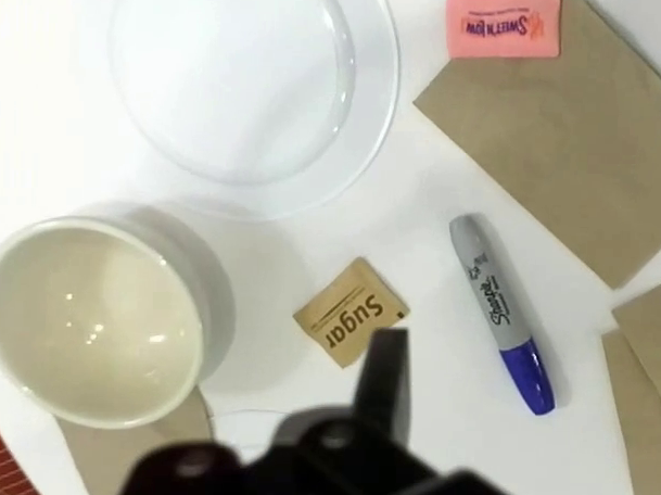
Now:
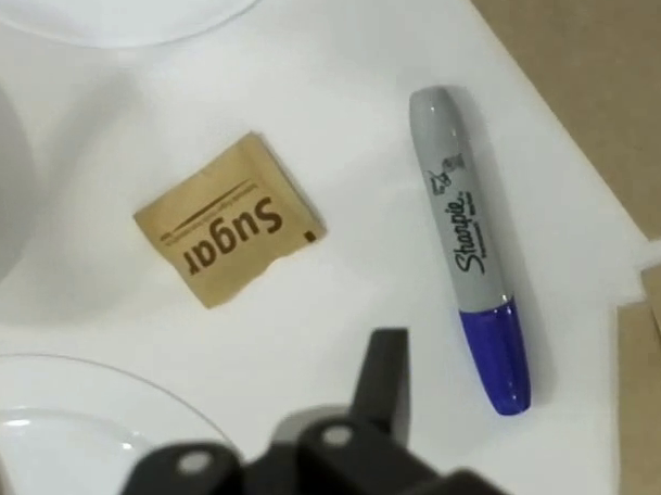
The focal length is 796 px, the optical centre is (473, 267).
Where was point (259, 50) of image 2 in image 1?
[358, 209]
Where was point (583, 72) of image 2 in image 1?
[551, 194]
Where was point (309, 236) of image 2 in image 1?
[400, 314]
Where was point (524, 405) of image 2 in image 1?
[551, 406]
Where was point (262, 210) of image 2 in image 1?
[369, 302]
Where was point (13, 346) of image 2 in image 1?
[228, 407]
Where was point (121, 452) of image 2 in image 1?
hidden
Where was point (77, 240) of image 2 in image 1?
[261, 335]
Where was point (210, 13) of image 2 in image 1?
[327, 193]
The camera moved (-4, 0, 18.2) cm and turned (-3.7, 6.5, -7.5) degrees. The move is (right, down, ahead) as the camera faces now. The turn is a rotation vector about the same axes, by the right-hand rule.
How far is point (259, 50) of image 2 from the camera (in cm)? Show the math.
Match in image 1: (358, 209)
Lens distortion: small
Without the rotation = (358, 209) rotated by (3.7, -6.5, 7.5) degrees = (275, 134)
Shift in y = 134 - 50 = 84 px
Pixels from centre = 134 - 267 = -133 px
Depth = (focal length * move down - pixels from centre * move ahead) / shift = (796 * 0 - (-133) * 18.2) / 84 = (0 - (-2420.6)) / 84 = 2420.6 / 84 = 28.8 cm
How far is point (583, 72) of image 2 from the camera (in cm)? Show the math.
Match in image 1: (551, 194)
Lens distortion: small
Without the rotation = (551, 194) rotated by (3.7, -6.5, 7.5) degrees = (473, 147)
Shift in x = 473 - 583 = -110 px
Pixels from centre = 473 - 473 = 0 px
Depth = (focal length * move right - pixels from centre * move ahead) / shift = (796 * (-4) - 0 * 18.2) / (-110) = (-3184 - 0) / (-110) = -3184 / (-110) = 28.9 cm
